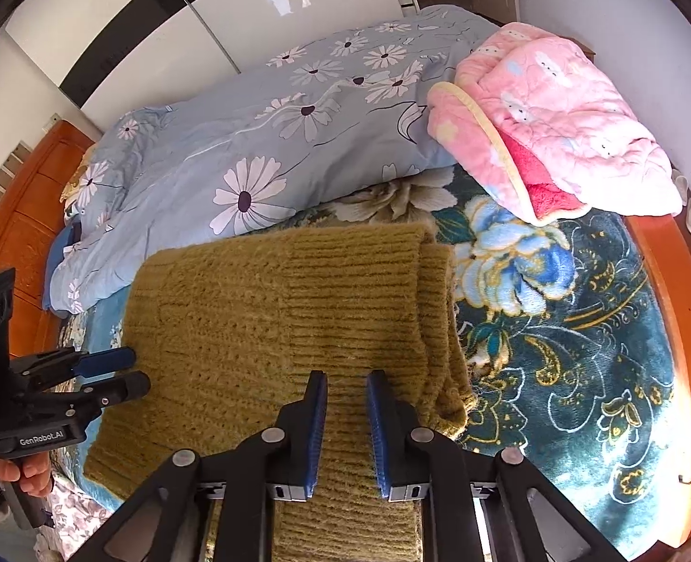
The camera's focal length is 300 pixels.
Q: Estimate the distance between the camera and pixel (295, 420).
A: 8.5 centimeters
Q: Locate the mustard knit sweater and estimate the distance from the camera (cm).
A: (293, 310), 13.6 centimeters
Q: Depth comparison between pixel (555, 329) and pixel (237, 71): which is farther?
A: pixel (237, 71)
